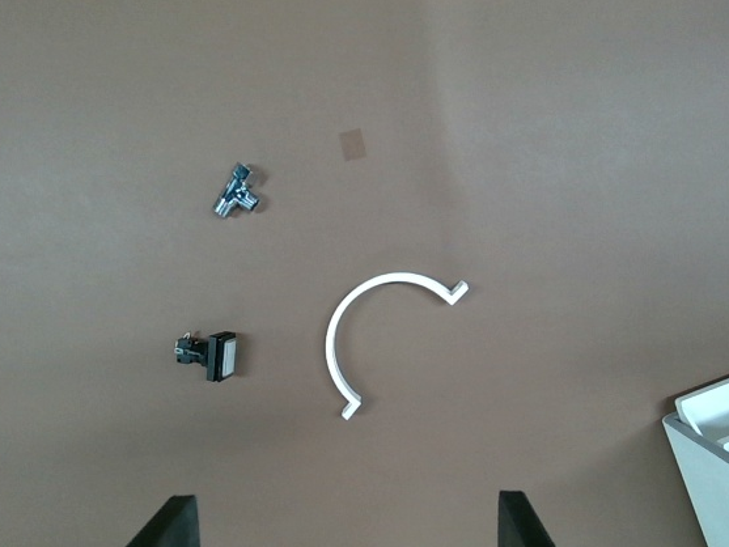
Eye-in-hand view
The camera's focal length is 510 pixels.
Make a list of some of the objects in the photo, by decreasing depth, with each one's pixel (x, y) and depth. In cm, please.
1. white curved plastic part: [450, 296]; 54.4 cm
2. black electrical connector: [217, 352]; 53.6 cm

